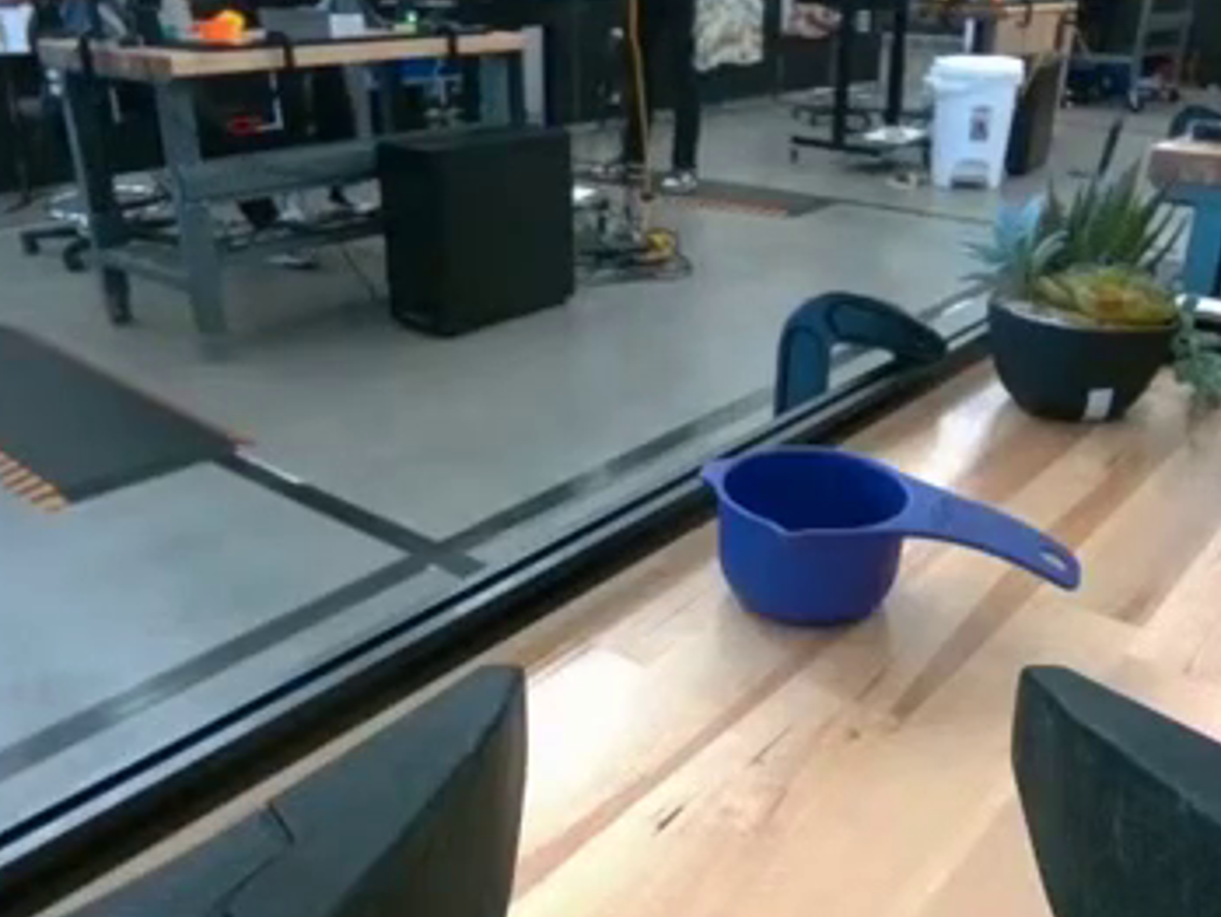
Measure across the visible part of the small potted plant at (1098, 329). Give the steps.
True span ≈ 13.0 cm
Opposite edges: (1048, 191), (1126, 405)
Span in pixels = √((1126 − 1048)² + (405 − 191)²) = 228 px
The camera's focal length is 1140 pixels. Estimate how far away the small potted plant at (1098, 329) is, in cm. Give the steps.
Distance from the camera = focal length × true span ÷ span in pixels = 1140 × 13.0 ÷ 228 = 65.0 cm
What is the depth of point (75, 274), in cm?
425.8
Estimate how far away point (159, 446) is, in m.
2.860
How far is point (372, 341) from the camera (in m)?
3.662
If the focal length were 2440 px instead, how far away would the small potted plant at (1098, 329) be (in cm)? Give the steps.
Distance from the camera = focal length × true span ÷ span in pixels = 2440 × 13.0 ÷ 228 = 139.1 cm
